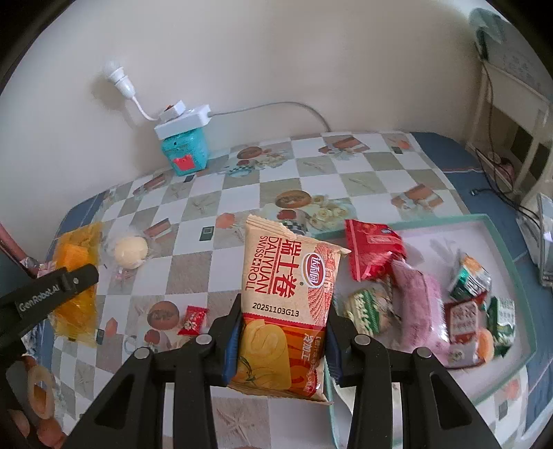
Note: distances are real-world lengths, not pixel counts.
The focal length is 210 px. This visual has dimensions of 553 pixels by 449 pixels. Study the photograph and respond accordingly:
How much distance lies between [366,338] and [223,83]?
1.492 feet

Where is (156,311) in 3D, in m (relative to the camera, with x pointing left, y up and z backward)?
(0.163, -0.090, -0.235)

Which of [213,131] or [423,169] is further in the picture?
[213,131]

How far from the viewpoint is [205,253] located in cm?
27.9

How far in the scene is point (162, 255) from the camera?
0.29 m

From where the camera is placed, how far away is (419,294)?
6.36 inches

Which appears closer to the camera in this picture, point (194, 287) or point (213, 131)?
point (194, 287)

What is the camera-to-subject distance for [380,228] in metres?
0.21

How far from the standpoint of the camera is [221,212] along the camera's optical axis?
320 mm

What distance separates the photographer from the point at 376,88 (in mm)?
339

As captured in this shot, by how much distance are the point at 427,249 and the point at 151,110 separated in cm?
56.5

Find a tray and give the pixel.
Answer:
(515, 277)

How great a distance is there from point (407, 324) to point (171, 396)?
257 millimetres

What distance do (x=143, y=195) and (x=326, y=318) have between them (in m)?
0.47

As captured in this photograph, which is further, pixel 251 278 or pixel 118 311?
pixel 118 311

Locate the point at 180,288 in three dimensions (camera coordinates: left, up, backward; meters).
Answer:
(0.130, -0.058, -0.252)

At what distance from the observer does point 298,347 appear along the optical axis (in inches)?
3.37

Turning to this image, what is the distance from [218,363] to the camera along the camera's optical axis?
67 millimetres

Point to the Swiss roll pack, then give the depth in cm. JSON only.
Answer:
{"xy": [287, 303], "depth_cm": 9.4}
